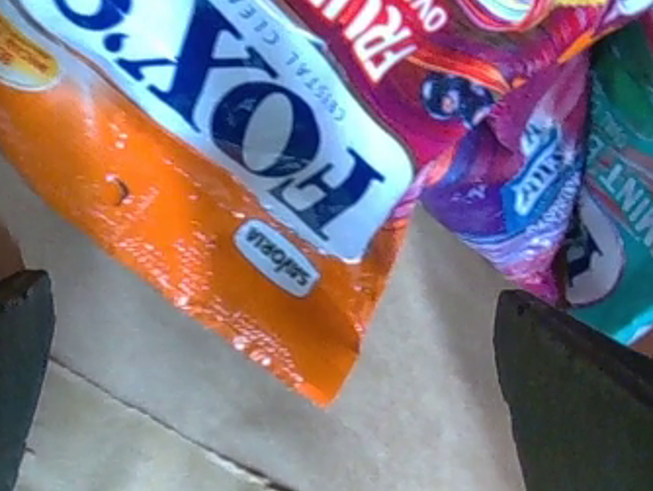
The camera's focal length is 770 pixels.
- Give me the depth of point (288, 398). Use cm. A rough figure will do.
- 20 cm
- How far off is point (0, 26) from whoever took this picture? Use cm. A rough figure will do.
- 12 cm
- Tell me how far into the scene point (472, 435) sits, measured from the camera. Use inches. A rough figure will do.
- 9 in
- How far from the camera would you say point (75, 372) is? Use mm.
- 154 mm
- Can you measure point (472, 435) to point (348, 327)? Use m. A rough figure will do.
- 0.09 m
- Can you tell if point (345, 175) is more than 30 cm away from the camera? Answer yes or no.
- no
